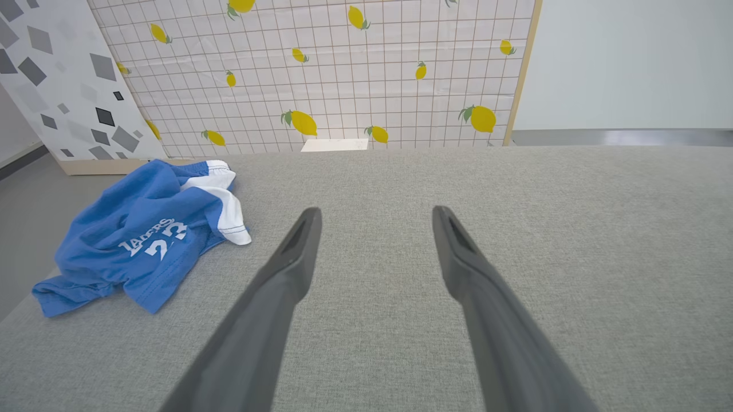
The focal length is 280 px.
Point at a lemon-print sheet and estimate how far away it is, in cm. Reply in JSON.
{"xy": [258, 75], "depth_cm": 84.6}
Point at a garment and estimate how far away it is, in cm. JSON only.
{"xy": [166, 213], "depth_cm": 25.0}
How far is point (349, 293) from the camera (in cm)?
22.9
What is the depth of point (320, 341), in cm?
20.2
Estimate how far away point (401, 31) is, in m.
0.749
